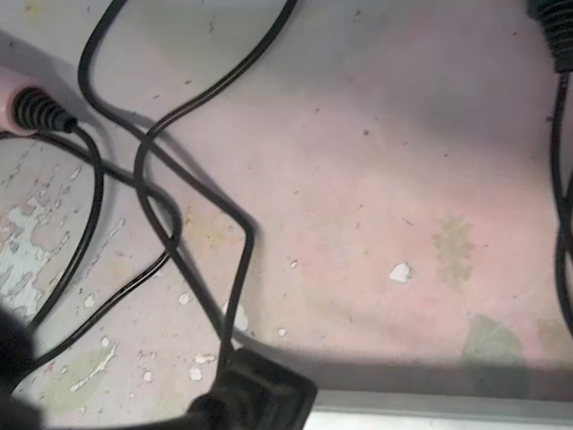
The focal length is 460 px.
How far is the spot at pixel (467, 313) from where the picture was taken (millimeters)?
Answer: 225
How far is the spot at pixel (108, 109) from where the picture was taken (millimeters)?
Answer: 312
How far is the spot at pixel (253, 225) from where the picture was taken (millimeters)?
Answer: 272
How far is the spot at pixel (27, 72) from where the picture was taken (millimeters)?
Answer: 337
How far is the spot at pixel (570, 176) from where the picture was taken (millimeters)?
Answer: 209
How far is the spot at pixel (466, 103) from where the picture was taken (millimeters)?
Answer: 232
